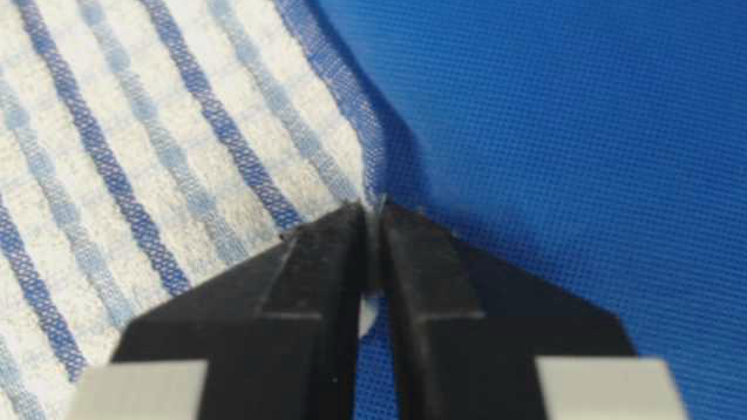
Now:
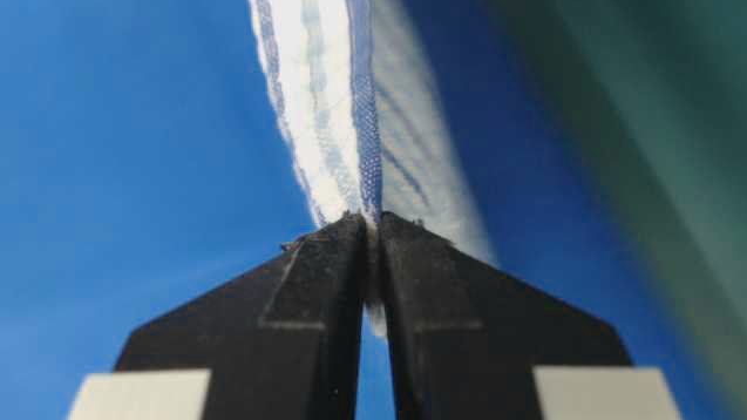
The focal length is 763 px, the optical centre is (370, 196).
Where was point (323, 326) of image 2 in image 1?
on the gripper
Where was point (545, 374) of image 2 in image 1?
on the gripper
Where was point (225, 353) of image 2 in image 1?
on the gripper
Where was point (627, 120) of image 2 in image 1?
out of view
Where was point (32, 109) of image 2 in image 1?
out of view
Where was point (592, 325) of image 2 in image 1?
on the gripper
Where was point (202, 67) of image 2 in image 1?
out of view
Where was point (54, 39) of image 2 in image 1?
out of view
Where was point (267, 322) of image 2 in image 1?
on the gripper
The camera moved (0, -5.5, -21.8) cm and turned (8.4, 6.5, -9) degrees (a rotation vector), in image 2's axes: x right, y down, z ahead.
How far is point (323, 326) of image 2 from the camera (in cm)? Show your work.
Same point in image 1: it moves with the camera, so can't triangulate
Depth ≈ 8.5 cm
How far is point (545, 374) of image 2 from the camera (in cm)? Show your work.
Same point in image 1: it moves with the camera, so can't triangulate
Depth ≈ 7.9 cm
